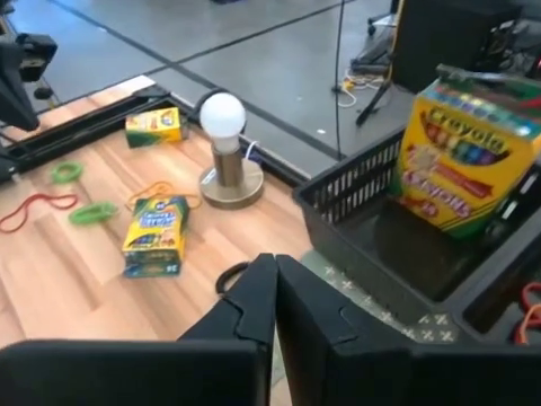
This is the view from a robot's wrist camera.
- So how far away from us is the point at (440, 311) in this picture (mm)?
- 186 mm.
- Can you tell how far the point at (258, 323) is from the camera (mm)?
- 64 mm.
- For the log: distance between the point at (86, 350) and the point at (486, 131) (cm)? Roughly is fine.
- 25 cm.
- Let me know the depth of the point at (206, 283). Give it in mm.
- 435 mm.
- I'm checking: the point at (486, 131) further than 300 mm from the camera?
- Nope.
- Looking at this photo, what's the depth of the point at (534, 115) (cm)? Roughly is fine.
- 22 cm.
